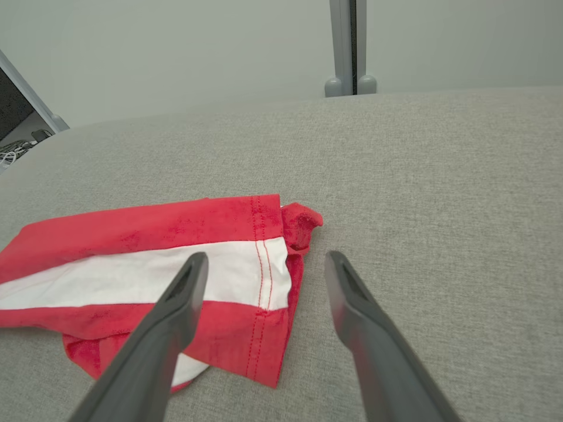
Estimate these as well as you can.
Query: Out of point [325, 353] and point [131, 131], which one is the farther away? Answer in a sentence.
Result: My answer is point [131, 131].
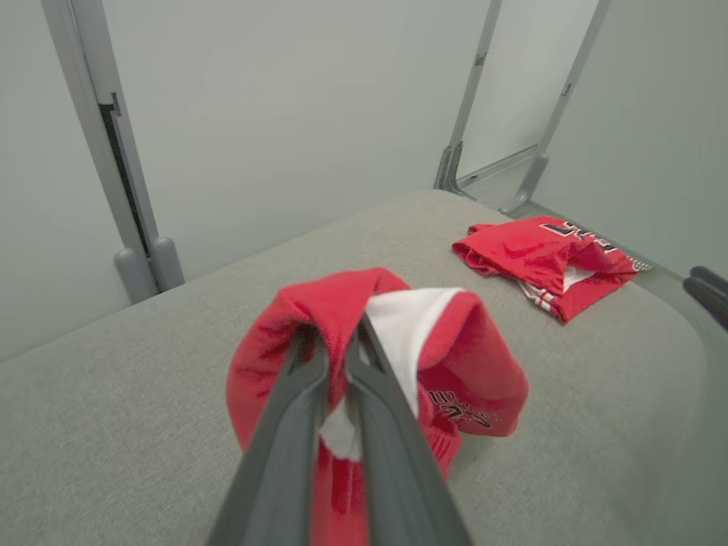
Query: Out of point [208, 109] and point [182, 422], which one is the farther away? Answer in a sentence.
Result: My answer is point [208, 109].
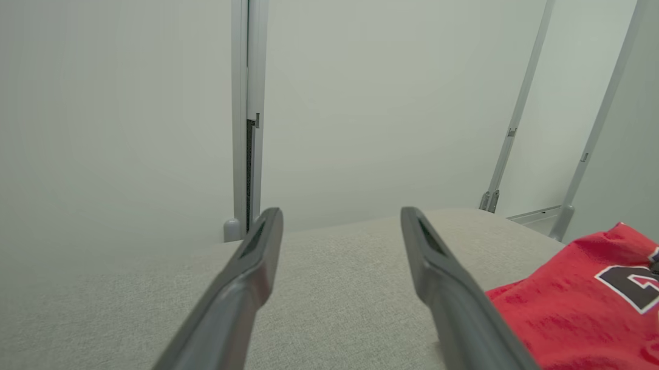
Query: Out of point [184, 292] and point [212, 261], which one is the farther away? Answer in a sentence.
Result: My answer is point [212, 261].
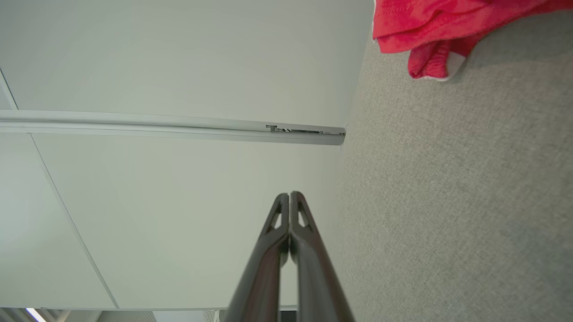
Query: Out of point [476, 197] and point [455, 116], which one is the farther away? Answer in a sentence.
Result: My answer is point [455, 116].
